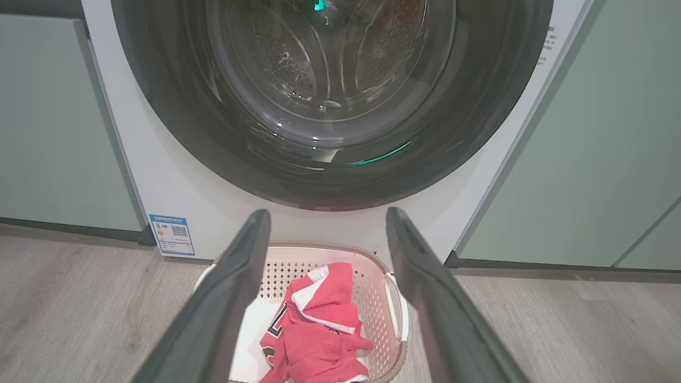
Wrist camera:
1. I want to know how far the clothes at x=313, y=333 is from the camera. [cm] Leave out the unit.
41.4
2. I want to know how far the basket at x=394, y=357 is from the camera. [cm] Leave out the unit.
41.1
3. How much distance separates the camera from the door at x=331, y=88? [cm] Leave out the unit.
45.3
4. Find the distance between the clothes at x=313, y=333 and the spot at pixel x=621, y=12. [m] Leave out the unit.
0.607
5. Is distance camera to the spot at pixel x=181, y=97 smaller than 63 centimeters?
yes
